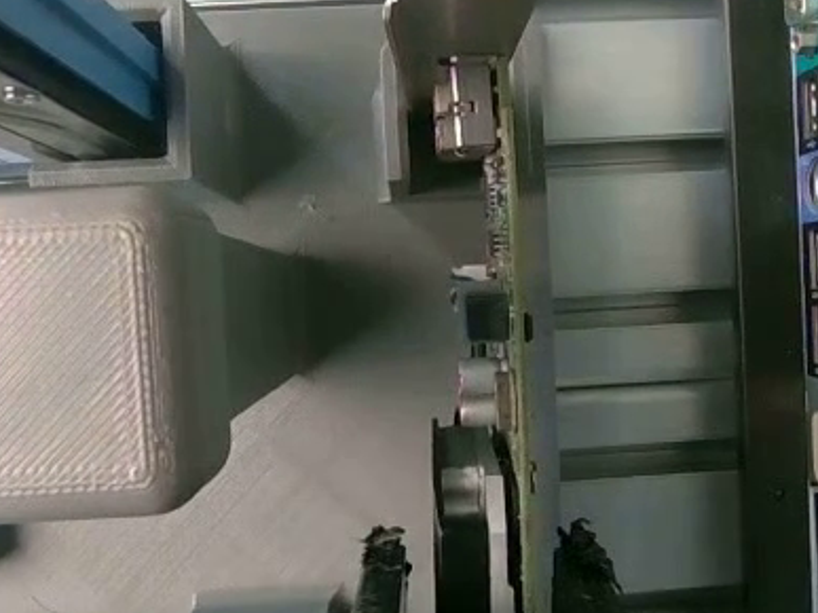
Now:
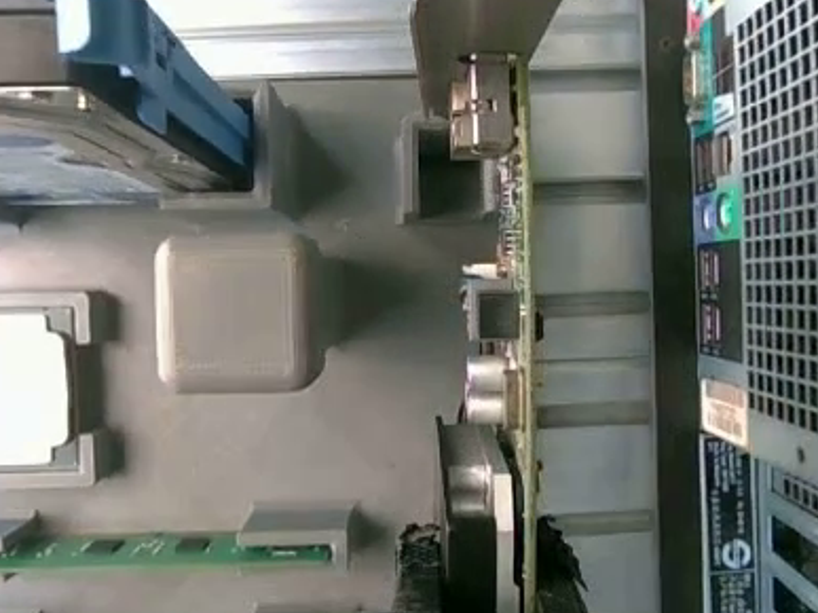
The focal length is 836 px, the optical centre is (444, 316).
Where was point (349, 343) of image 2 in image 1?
[321, 371]
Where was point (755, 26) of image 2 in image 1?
out of view
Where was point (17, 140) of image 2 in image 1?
out of view
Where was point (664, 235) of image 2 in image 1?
[756, 212]
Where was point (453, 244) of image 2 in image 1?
[451, 231]
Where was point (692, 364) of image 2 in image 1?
[798, 391]
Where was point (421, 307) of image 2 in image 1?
[416, 319]
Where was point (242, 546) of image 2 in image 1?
out of view
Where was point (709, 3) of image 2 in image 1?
out of view
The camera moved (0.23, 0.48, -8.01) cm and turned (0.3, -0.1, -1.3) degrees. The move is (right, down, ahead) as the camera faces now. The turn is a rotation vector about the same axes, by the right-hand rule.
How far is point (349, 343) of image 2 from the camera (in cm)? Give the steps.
Match in image 1: (321, 371)
Lens distortion: small
Corrected for the turn = (321, 371) rotated by (-0.3, 0.1, 1.3) degrees = (321, 373)
Shift in y = 373 − 343 = 30 px
Pixels from centre = 373 − 316 = 57 px
Depth = (focal length × move down − pixels from centre × move ahead) / shift = (836 × 0.48 − 57 × (-8.01)) / 30 = (401.28 − (-456.57)) / 30 = 857.85 / 30 = 28.6 cm
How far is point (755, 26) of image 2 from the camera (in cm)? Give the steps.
Match in image 1: out of view, so can't triangulate
Depth by eye ≈ 22.8 cm
